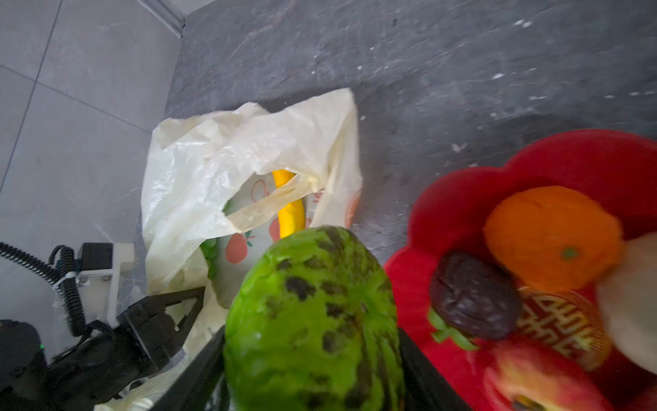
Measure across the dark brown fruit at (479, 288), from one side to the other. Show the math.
True span: about 5.1 cm
Opposite edges: (460, 331), (490, 264)
Span in pixels = sqrt((490 - 460)^2 + (331 - 264)^2) = 73 px
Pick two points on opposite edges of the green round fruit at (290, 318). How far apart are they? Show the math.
True span: about 5.7 cm
Opposite edges: (227, 318), (397, 318)
Span in pixels = 397 - 227 = 170 px
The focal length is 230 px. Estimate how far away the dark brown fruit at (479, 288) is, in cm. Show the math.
Distance from the camera = focal length * true span / span in pixels = 230 * 5.1 / 73 = 16.1 cm
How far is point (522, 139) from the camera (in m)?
0.214
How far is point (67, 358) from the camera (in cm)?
19.9
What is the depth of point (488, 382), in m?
0.163
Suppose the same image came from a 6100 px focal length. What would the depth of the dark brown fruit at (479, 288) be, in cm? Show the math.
Distance from the camera = focal length * true span / span in pixels = 6100 * 5.1 / 73 = 426.2 cm
